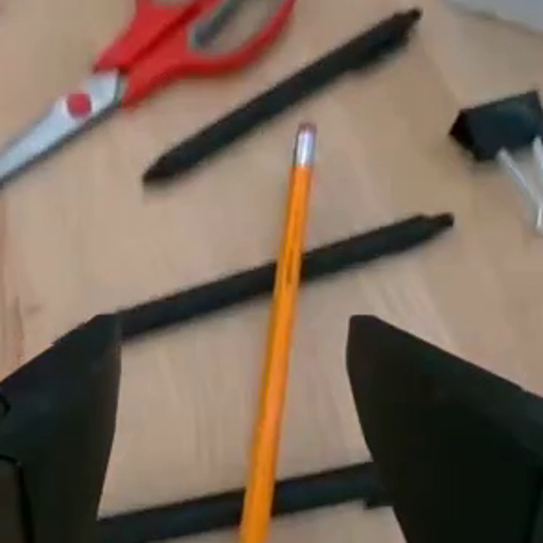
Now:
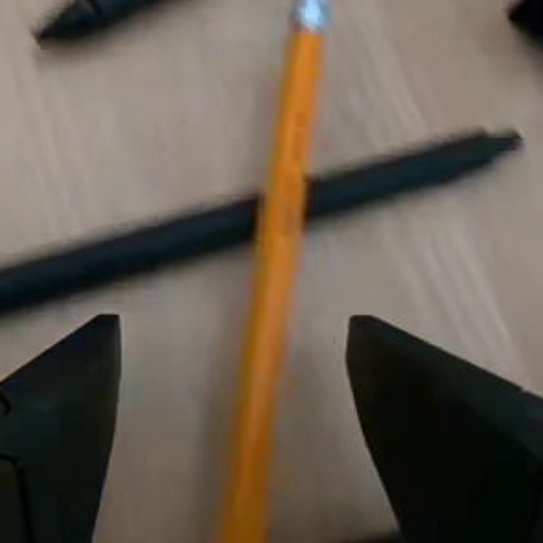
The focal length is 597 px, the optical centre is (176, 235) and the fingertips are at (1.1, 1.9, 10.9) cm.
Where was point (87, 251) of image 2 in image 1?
[171, 299]
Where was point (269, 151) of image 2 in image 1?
[280, 236]
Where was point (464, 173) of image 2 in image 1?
[416, 243]
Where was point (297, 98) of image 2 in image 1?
[295, 204]
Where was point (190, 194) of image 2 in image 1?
[236, 266]
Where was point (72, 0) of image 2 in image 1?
[158, 160]
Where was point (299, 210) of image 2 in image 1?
[297, 271]
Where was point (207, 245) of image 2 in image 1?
[244, 294]
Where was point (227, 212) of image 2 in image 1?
[256, 272]
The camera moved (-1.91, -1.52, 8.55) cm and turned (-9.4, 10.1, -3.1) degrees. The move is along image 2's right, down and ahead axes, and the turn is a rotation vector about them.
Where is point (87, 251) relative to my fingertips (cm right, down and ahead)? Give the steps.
In image 1: (171, 299)
Lens distortion: small
Corrected for the turn = (171, 299) rotated by (9.4, -10.1, 3.1) degrees = (64, 198)
Shift in y = 198 - 251 = -53 px
Pixels from centre = 198 - 235 = -37 px
Depth = (focal length × move down - pixels from centre × move ahead) / shift = (597 × (-1.52) - (-37) × 8.55) / (-53) = (-907.44 - (-316.35)) / (-53) = -591.09 / (-53) = 11.2 cm
Right of the camera = (x - centre x) × depth / focal length = (87 - 176) × 11.2 / 597 = -1.7 cm
Down from the camera = (y - centre y) × depth / focal length = (251 - 235) × 11.2 / 597 = 0.3 cm
Offset = (right, down, depth) - fingertips = (-1.7, 0.3, 11.2) - (1.1, 1.9, 10.9) = (-2.8, -1.6, 0.3) cm
Would the fingertips close on that exact spot? maybe
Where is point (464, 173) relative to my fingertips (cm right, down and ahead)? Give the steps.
In image 1: (416, 243)
Lens distortion: small
Corrected for the turn = (416, 243) rotated by (9.4, -10.1, 3.1) degrees = (304, 156)
Shift in x = 304 - 464 = -160 px
Pixels from centre = 304 - 176 = 128 px
Depth = (focal length × move right - pixels from centre × move ahead) / shift = (597 × (-1.91) - 128 × 8.55) / (-160) = (-1140.27 - 1094.4) / (-160) = -2234.67 / (-160) = 14.0 cm
Right of the camera = (x - centre x) × depth / focal length = (464 - 176) × 14.0 / 597 = 6.8 cm
Down from the camera = (y - centre y) × depth / focal length = (173 - 235) × 14.0 / 597 = -1.5 cm
Offset = (right, down, depth) - fingertips = (6.8, -1.5, 14.0) - (1.1, 1.9, 10.9) = (5.7, -3.4, 3.1) cm
Would the fingertips close on that exact spot? no
